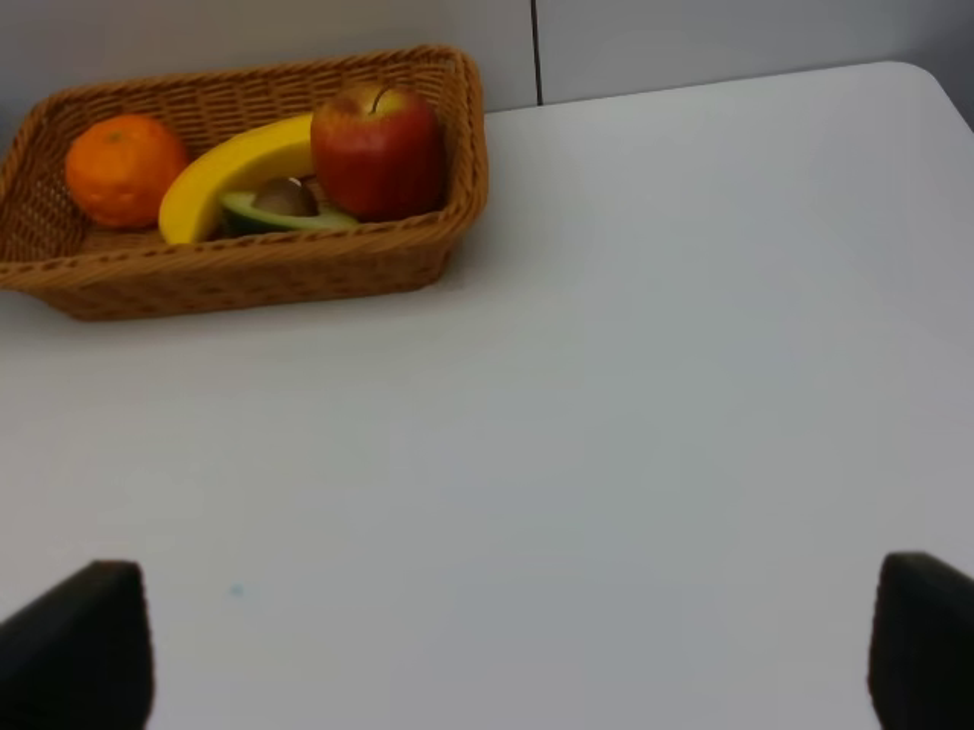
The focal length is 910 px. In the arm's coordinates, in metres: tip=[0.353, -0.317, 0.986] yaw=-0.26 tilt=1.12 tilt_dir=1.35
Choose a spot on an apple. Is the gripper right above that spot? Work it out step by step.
Apple: pixel (378, 151)
Going straight down, the gripper lands: below the picture
Error right in the picture ~ -0.078 m
Error up in the picture ~ 0.375 m
Picture right, in the arm's axes = (cos(yaw), sin(yaw)) = (cos(-0.26), sin(-0.26)) = (0.966, -0.257)
Picture up, in the arm's axes = (-sin(yaw), cos(yaw)) = (0.257, 0.966)
Move = error right * picture right + error up * picture up = -0.078 * (0.966, -0.257) + 0.375 * (0.257, 0.966) = (0.021, 0.382) m
New position = tip + move = (0.353, -0.317) + (0.021, 0.382) = (0.374, 0.065) m
Distance to move = sqrt(0.021**2 + 0.382**2) = 0.383 m
Lined up (within 0.02 m)? 0.383 >= 0.02, so no
